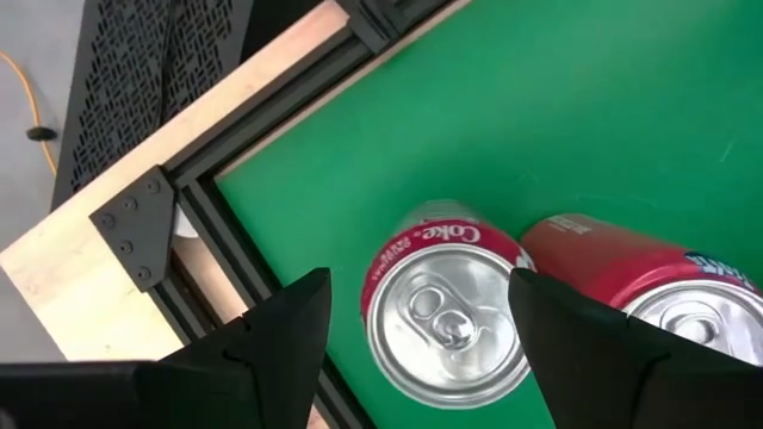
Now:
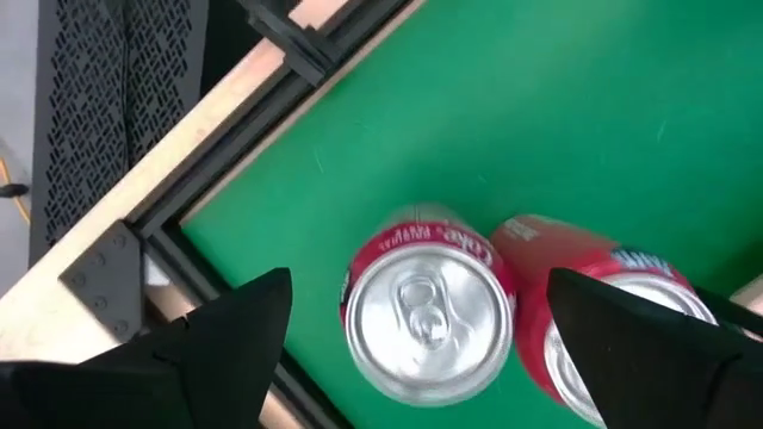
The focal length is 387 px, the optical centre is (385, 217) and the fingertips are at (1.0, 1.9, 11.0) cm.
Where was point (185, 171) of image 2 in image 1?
[228, 125]
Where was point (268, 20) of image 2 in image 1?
out of view
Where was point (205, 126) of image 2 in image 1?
[254, 83]
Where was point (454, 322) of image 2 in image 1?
[481, 321]
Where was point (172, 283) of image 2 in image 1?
[200, 236]
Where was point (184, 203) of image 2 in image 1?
[222, 158]
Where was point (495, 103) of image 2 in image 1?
[554, 96]
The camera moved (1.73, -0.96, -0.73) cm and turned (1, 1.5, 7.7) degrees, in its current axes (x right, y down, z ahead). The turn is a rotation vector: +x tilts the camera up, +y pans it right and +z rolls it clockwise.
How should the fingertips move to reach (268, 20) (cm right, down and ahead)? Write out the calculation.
In image 1: out of view, so can't triangulate
Estimated depth ≈ 20.5 cm
Right of the camera = (x − centre x) × depth / focal length = (268 − 385) × 20.5 / 387 = -6.2 cm
Down from the camera = (y − centre y) × depth / focal length = (20 − 217) × 20.5 / 387 = -10.4 cm
Offset = (right, down, depth) − fingertips = (-6.2, -10.4, 20.5) − (1.0, 1.9, 11.0) = (-7.2, -12.3, 9.5) cm
Between the fingers? no
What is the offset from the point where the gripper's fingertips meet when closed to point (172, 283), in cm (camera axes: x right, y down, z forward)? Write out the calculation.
In image 1: (200, 236)
Lens distortion: small, but the parallax is too slight for a reliable depth
Estimated depth ≈ 24.4 cm
Right of the camera ≈ -13.6 cm
Down from the camera ≈ 4.2 cm
Offset = (right, down, depth) − fingertips = (-13.6, 4.2, 24.4) − (1.0, 1.9, 11.0) = (-14.6, 2.3, 13.4) cm
Between the fingers? no
